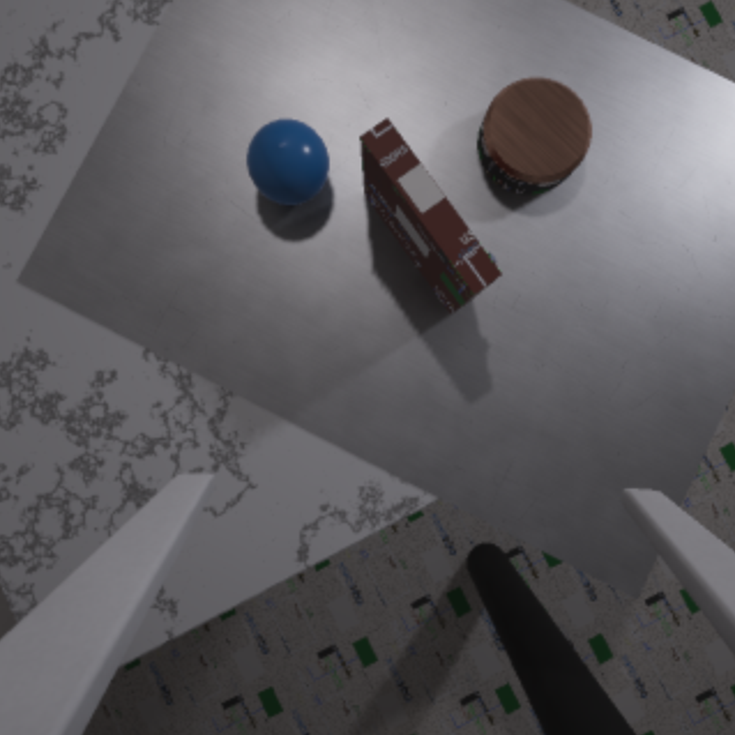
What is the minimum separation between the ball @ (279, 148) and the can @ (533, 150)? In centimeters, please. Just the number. 12.1
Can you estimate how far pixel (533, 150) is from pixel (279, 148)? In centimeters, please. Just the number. 19.2
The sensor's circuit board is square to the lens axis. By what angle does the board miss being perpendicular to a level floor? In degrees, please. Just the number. 88
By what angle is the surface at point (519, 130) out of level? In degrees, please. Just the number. 0
